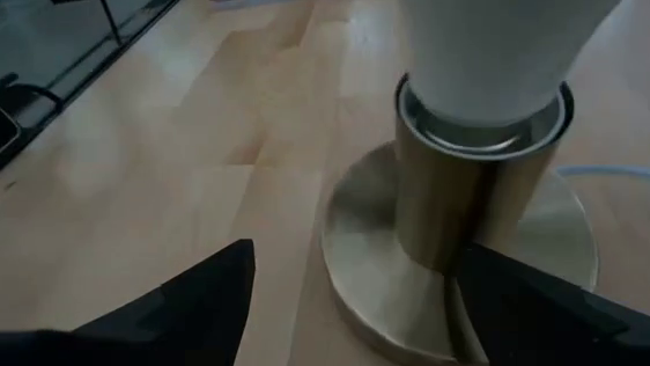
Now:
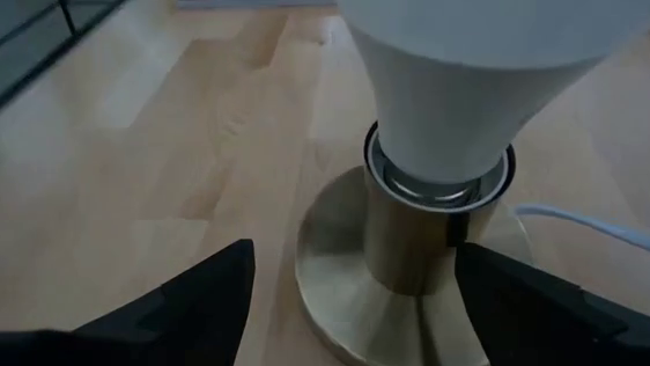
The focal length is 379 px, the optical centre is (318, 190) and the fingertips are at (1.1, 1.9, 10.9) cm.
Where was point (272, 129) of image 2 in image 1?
[305, 93]
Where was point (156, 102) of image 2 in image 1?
[199, 84]
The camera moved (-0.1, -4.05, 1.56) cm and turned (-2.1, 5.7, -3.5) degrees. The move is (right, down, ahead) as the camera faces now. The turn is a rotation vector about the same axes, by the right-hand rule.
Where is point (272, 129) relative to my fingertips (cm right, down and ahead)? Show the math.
Match in image 1: (305, 93)
Lens distortion: small
Corrected for the turn = (305, 93) rotated by (2.1, -5.7, 3.5) degrees = (273, 75)
Disparity in y = 75 - 129 = -54 px
Pixels from centre = 75 - 190 = -115 px
Depth = (focal length * move down - pixels from centre * move ahead) / disparity = (379 * (-4.05) - (-115) * 1.56) / (-54) = (-1534.95 - (-179.4)) / (-54) = -1355.55 / (-54) = 25.1 cm
Right of the camera = (x - centre x) * depth / focal length = (272 - 318) * 25.1 / 379 = -3.0 cm
Down from the camera = (y - centre y) * depth / focal length = (129 - 190) * 25.1 / 379 = -4.0 cm
Offset = (right, down, depth) - fingertips = (-3.0, -4.0, 25.1) - (1.1, 1.9, 10.9) = (-4.1, -5.9, 14.2) cm
If I closed now, would that point be between the fingertips? no
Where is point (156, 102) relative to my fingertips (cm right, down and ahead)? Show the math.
Match in image 1: (199, 84)
Lens distortion: small
Corrected for the turn = (199, 84) rotated by (2.1, -5.7, 3.5) degrees = (162, 56)
Disparity in y = 56 - 102 = -46 px
Pixels from centre = 56 - 190 = -134 px
Depth = (focal length * move down - pixels from centre * move ahead) / disparity = (379 * (-4.05) - (-134) * 1.56) / (-46) = (-1534.95 - (-209.04)) / (-46) = -1325.91 / (-46) = 28.8 cm
Right of the camera = (x - centre x) * depth / focal length = (156 - 318) * 28.8 / 379 = -12.3 cm
Down from the camera = (y - centre y) * depth / focal length = (102 - 190) * 28.8 / 379 = -6.7 cm
Offset = (right, down, depth) - fingertips = (-12.3, -6.7, 28.8) - (1.1, 1.9, 10.9) = (-13.4, -8.6, 17.9) cm
If I closed now, would that point be between the fingertips? no
